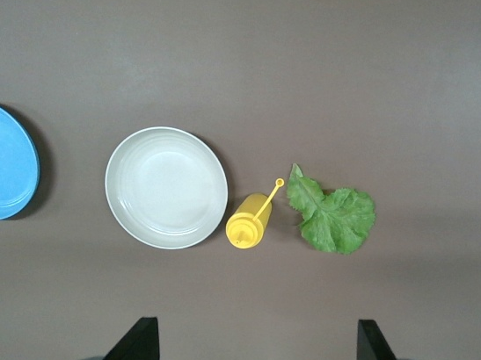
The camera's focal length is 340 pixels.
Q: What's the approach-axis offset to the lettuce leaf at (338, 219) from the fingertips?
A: The axial distance from the jaws to the lettuce leaf at (338, 219) is 38.2 centimeters.
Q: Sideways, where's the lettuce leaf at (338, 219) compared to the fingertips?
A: The off-center distance of the lettuce leaf at (338, 219) from the gripper centerline is 10.3 centimeters right.
